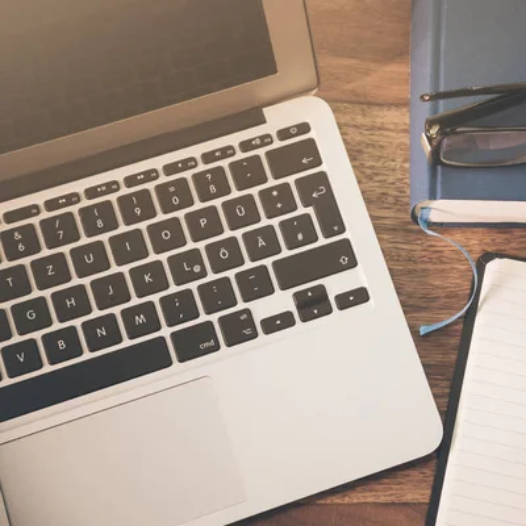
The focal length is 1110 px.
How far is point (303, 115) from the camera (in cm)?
54.8
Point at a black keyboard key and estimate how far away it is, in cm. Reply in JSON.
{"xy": [314, 264], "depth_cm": 52.8}
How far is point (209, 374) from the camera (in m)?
0.524
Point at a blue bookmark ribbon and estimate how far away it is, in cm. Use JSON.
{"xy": [472, 268], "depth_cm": 55.4}
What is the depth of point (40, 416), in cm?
52.1
